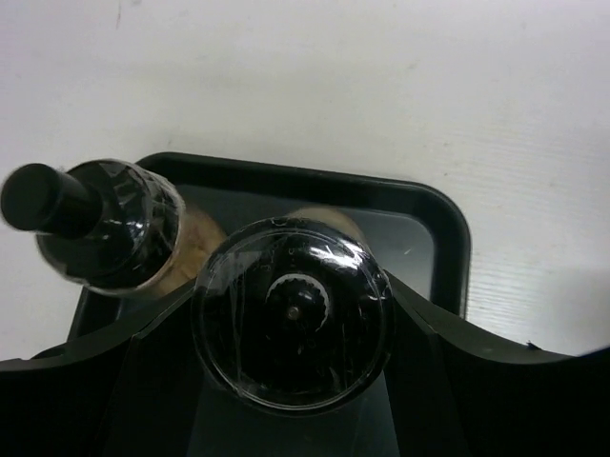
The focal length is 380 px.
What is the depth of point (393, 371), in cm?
11.4
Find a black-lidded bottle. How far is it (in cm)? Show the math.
Position in the image: (117, 230)
Opposite edges: (61, 274), (149, 171)
Size in pixels = √((149 − 61)² + (274 − 171)²) = 135 px
Real size ≈ 5.9 cm
Depth = focal length × real size / size in pixels = 380 × 5.9 / 135 = 16.6 cm
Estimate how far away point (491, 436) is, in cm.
5.9
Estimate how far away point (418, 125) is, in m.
0.274
